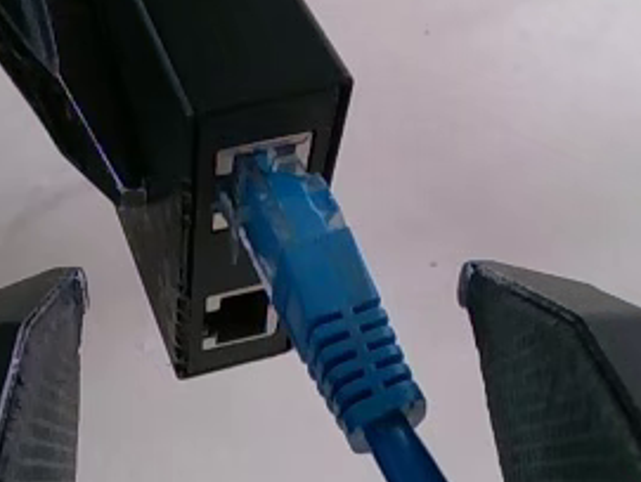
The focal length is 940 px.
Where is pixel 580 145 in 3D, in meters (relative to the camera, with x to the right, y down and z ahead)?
(0.075, -0.028, 0.286)

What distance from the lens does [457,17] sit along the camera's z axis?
32.6cm

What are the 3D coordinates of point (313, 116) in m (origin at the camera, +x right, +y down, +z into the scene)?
(-0.001, -0.013, 0.102)

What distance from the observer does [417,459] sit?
0.271ft

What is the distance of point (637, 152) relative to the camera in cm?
28.2

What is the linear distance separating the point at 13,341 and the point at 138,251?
4.3 centimetres

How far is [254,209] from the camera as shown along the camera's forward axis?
9.8cm

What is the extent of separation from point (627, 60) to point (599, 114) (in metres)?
0.024

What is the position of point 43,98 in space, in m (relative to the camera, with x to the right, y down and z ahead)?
(-0.034, -0.018, 0.112)

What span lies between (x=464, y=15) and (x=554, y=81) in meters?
0.043

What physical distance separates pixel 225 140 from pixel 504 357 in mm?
37

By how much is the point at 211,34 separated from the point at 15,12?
0.029 metres

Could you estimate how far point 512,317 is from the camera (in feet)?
0.321

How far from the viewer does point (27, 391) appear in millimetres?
78

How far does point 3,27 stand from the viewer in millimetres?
114

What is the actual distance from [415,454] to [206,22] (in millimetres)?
51

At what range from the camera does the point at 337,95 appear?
101 millimetres

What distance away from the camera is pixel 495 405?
106 mm
